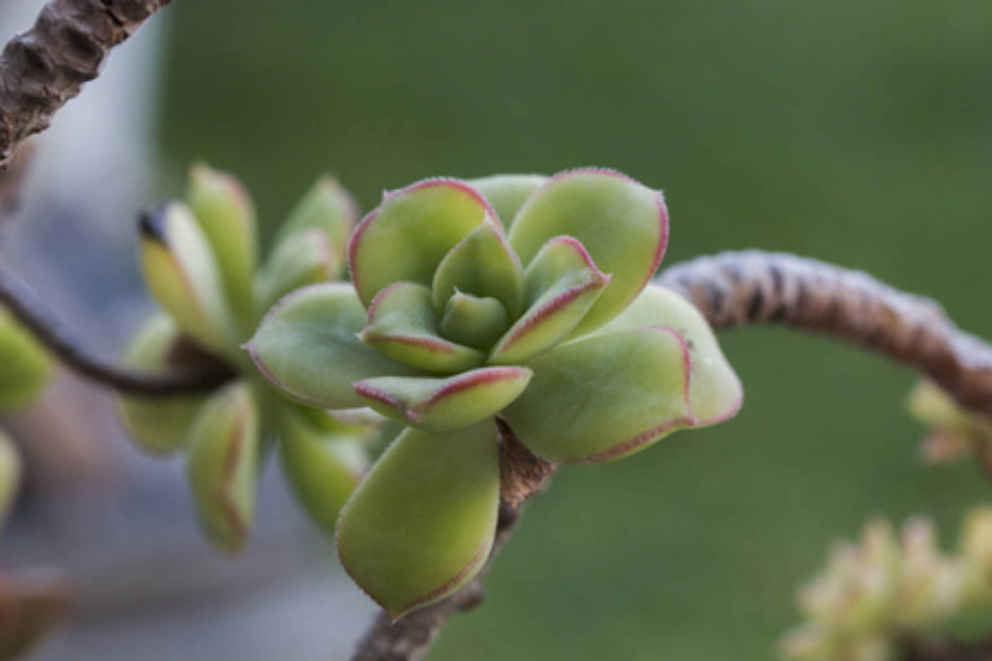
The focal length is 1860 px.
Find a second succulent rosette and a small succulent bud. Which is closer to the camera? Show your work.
Second succulent rosette: pixel (492, 355), depth ≈ 23.9 cm
Small succulent bud: pixel (212, 347), depth ≈ 35.3 cm
Compare the depths: 23.9 < 35.3
Closer: second succulent rosette
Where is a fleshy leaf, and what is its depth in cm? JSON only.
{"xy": [424, 516], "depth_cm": 24.2}
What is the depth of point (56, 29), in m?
0.222
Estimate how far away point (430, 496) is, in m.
0.243
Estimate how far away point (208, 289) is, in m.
0.350
